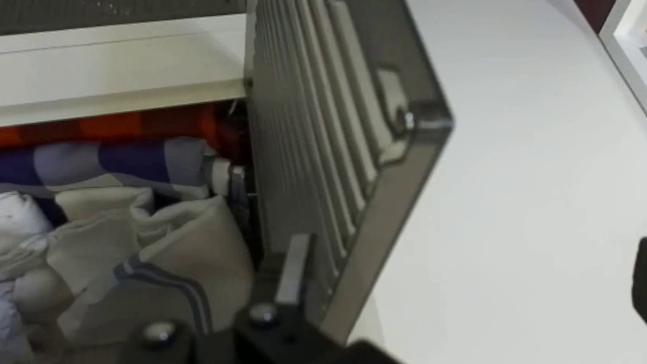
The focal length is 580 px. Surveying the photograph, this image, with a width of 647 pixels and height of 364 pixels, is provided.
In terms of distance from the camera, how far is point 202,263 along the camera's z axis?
1.362 ft

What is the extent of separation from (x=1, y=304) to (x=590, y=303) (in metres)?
0.551

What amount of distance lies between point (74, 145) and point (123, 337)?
16.3cm

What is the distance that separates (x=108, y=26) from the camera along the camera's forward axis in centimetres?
38.4

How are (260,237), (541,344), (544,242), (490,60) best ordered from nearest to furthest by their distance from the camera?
(260,237) → (541,344) → (544,242) → (490,60)

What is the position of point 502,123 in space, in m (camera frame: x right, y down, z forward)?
(0.241, -0.078, 0.759)

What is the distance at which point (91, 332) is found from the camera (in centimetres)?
43.9

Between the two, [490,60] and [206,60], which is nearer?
[206,60]

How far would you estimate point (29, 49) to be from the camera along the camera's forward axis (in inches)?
14.80

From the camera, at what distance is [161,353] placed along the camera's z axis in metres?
0.104

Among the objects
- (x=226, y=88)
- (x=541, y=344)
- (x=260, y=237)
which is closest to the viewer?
(x=226, y=88)

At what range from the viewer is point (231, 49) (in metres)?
0.370

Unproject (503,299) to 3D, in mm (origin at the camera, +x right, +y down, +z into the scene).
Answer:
(195, 128, 610)

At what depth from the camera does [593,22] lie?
0.843 m

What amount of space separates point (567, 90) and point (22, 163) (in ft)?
2.240

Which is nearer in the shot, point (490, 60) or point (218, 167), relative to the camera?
point (218, 167)

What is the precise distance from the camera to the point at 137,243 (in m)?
0.430

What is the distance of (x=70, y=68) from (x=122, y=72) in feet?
0.106

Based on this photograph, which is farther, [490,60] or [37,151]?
[490,60]

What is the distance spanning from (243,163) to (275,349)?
0.296m

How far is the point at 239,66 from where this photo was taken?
0.363 metres

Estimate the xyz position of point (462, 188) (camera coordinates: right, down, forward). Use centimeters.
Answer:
(17.2, 0.8, 70.1)

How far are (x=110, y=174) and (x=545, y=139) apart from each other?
55.6 cm
